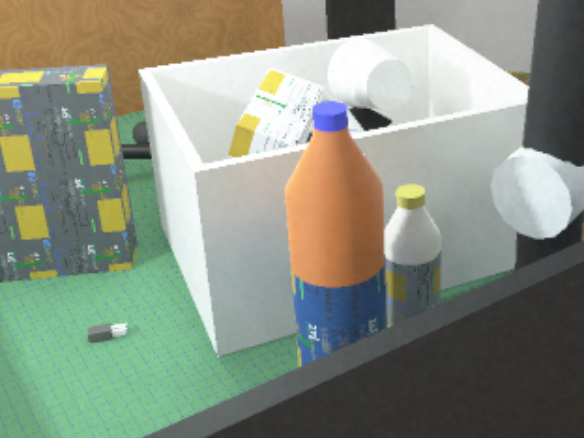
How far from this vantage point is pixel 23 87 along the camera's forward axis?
3.429 feet

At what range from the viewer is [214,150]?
121.0cm

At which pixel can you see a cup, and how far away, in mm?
[369, 75], 1061 mm

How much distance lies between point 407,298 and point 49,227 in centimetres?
44.5

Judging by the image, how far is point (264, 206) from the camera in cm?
93.4

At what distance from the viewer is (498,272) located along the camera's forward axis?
3.547ft

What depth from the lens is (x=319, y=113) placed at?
30.48 inches

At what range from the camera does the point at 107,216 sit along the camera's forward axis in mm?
1130

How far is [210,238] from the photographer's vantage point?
3.055ft

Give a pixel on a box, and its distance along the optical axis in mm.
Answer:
(25,173), 1098 mm

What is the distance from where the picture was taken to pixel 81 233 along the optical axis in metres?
1.140

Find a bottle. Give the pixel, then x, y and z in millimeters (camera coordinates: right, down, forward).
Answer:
(410, 257), at (122, 40, 928)

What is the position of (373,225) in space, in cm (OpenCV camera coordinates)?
(7.3, 0.6, 80.7)

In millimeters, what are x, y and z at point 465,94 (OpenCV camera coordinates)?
(226, -163, 1160)
